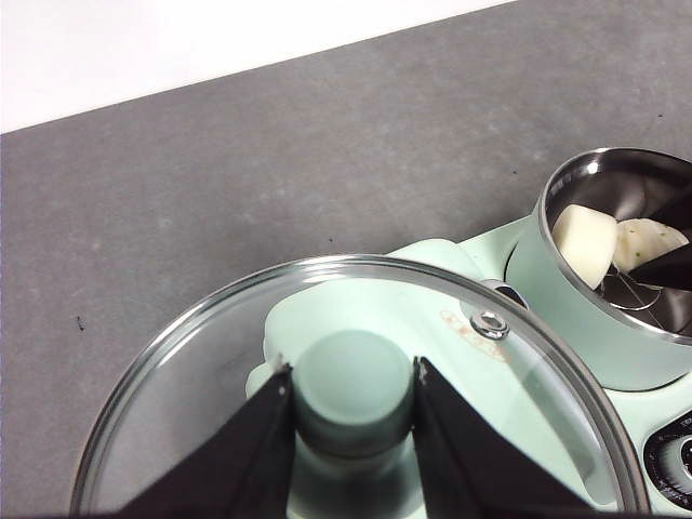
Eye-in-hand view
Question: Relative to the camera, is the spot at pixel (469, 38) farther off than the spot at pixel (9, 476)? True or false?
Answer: True.

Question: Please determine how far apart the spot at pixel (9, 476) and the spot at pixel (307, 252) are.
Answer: approx 0.287 m

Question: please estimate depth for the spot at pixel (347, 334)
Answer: It's 0.118 m away.

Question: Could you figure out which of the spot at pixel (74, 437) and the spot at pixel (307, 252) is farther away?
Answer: The spot at pixel (307, 252) is the farther one.

